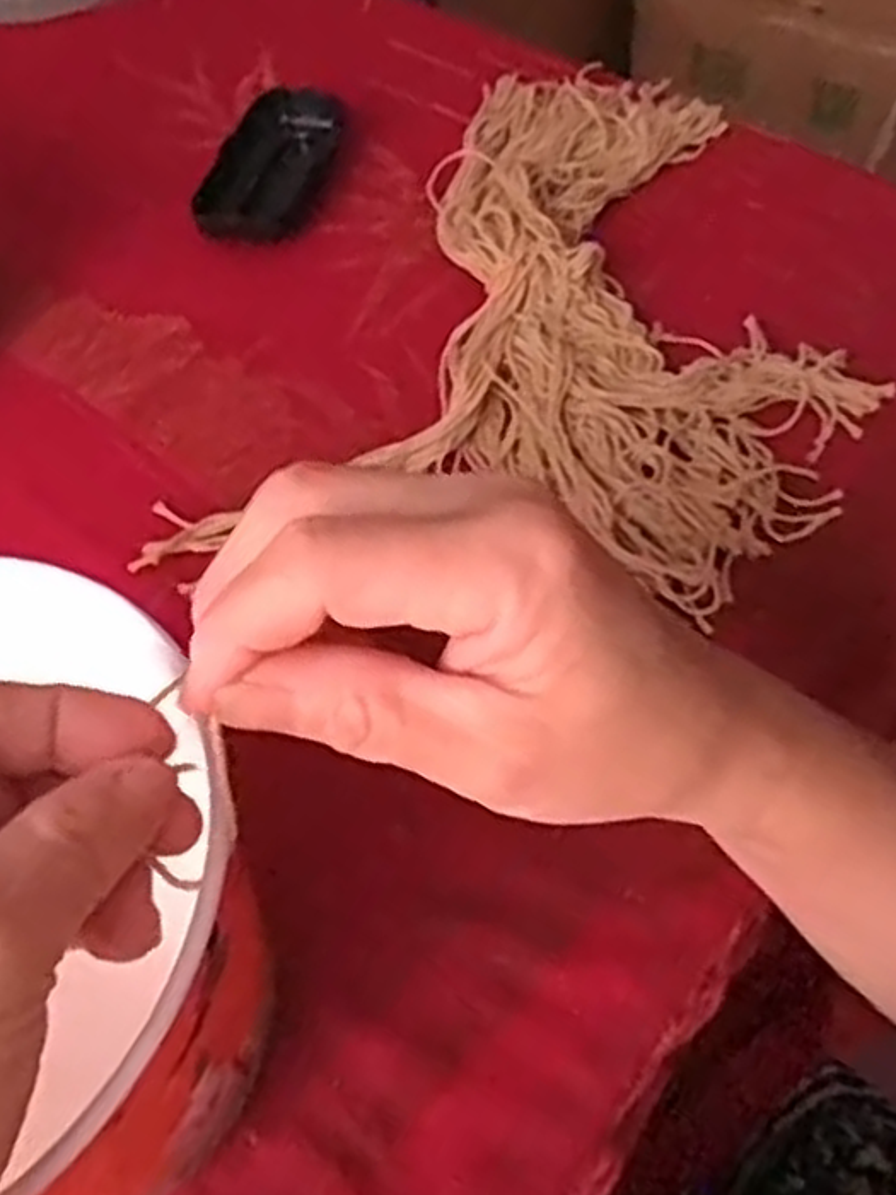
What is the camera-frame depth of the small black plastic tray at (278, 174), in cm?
59.3
